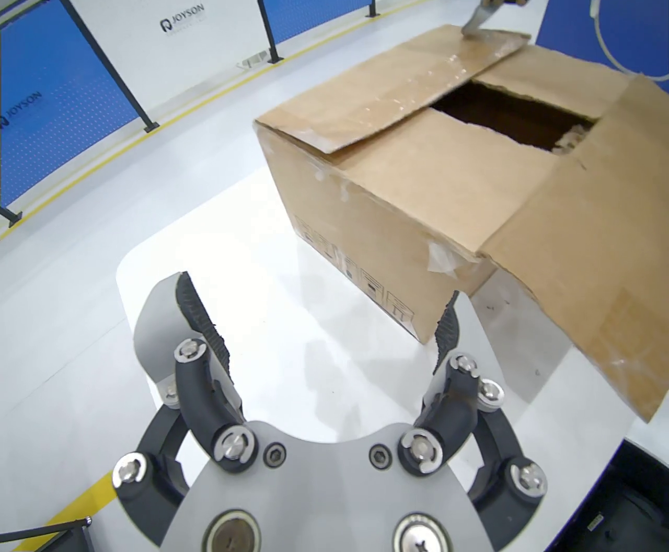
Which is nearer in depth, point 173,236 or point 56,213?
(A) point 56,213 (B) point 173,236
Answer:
(B)
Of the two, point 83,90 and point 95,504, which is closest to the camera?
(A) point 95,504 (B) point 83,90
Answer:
(A)
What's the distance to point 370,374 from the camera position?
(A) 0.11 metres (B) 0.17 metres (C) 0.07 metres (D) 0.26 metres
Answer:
(D)
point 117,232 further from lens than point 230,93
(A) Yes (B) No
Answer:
(B)
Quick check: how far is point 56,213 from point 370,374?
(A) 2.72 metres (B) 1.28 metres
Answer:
(A)
